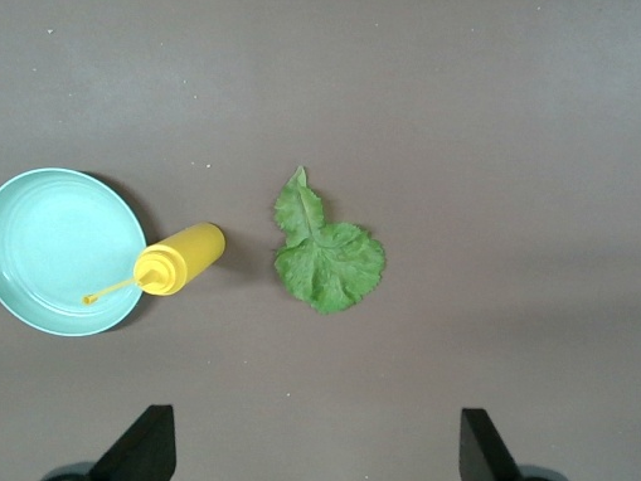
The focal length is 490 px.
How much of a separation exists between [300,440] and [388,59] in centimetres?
47.2

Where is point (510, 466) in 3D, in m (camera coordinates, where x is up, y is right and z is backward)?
(-0.054, 0.045, -0.112)

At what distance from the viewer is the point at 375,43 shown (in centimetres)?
52.2

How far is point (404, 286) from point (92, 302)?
37.6 centimetres

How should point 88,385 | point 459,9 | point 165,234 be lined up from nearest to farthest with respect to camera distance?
point 459,9
point 165,234
point 88,385

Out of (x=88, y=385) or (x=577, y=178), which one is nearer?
(x=577, y=178)

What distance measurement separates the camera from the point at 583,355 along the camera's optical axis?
0.56m

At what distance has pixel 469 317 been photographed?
1.870ft

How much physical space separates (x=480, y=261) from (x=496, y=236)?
3.5 centimetres

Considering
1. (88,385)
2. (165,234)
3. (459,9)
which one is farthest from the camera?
(88,385)

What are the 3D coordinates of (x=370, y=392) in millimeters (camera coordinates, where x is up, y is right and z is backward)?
(-188, 63, -601)

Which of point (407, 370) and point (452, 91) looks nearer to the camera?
point (452, 91)

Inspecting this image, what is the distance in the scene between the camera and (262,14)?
52.9 centimetres

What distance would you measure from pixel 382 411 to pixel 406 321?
0.12m

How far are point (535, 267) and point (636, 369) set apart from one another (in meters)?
0.18

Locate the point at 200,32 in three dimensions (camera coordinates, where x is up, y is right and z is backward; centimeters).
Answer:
(22.7, -12.9, -53.9)

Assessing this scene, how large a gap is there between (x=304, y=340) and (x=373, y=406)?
0.397 feet

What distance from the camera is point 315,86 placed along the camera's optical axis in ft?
1.76

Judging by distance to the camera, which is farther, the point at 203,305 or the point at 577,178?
the point at 203,305

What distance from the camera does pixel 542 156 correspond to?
1.726 ft

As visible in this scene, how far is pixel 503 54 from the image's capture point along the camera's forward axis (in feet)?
1.68

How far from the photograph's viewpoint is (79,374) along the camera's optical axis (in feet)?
2.08

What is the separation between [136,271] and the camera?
435mm
